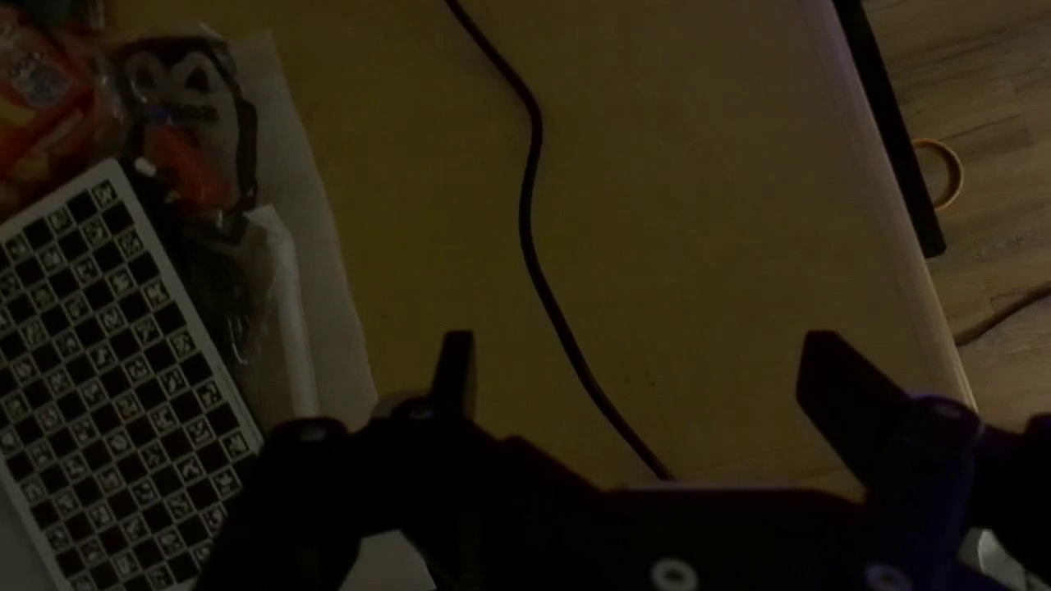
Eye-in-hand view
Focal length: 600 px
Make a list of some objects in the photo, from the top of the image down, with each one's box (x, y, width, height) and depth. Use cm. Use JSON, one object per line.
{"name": "red snack bag", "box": [0, 6, 91, 169], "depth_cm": 44.6}
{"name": "clear plastic bag", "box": [0, 7, 123, 213], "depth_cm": 44.5}
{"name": "white paper sheet", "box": [231, 33, 203, 558], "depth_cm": 45.4}
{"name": "orange ring", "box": [911, 138, 53, 74], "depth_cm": 113.8}
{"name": "black and white checkerboard", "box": [0, 161, 261, 430], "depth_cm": 43.1}

